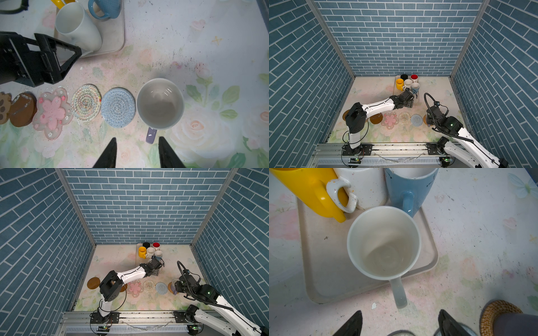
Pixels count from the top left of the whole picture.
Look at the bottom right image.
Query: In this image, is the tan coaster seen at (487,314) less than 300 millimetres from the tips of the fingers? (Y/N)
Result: Y.
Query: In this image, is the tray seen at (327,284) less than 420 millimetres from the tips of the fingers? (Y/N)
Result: Y.
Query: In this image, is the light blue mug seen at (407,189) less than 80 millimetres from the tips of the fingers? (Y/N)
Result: N.
